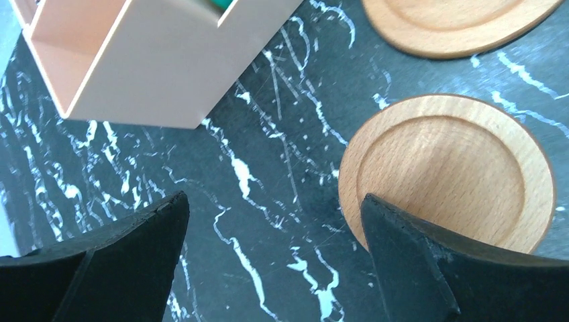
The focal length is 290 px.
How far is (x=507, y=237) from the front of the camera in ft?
0.402

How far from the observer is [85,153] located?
11.87 inches

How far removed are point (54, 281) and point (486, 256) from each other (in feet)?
0.324

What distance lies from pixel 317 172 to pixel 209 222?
3.76 inches

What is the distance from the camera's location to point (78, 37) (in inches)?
6.85

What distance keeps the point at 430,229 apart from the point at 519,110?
0.249 ft

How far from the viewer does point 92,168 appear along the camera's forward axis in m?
0.296

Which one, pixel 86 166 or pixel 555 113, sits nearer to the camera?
pixel 555 113

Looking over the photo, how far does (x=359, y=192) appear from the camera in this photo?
15.4 cm

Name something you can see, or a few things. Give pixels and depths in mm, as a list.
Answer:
- peach plastic desk organiser (155, 60): 147 mm
- plain orange-brown round wooden coaster (450, 174): 133 mm

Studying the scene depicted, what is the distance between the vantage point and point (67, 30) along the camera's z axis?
16.8 centimetres

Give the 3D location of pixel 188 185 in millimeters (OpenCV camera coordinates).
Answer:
(-70, 17, 226)

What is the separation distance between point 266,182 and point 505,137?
4.99 inches

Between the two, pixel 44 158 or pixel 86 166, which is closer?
pixel 86 166

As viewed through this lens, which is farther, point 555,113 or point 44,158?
point 44,158

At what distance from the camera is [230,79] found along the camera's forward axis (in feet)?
0.641

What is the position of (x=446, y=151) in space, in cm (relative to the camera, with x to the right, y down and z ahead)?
(7.8, -0.6, 13.4)

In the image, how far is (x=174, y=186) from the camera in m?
0.235
